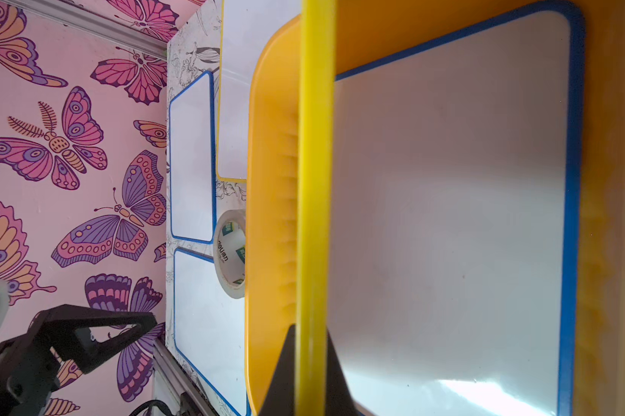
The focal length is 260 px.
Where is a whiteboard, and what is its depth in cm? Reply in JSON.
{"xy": [192, 181], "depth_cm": 52.5}
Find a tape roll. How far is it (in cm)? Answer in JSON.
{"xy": [230, 229], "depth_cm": 35.7}
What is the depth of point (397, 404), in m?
0.22
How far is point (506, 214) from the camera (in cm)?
17.1
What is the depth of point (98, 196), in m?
0.60
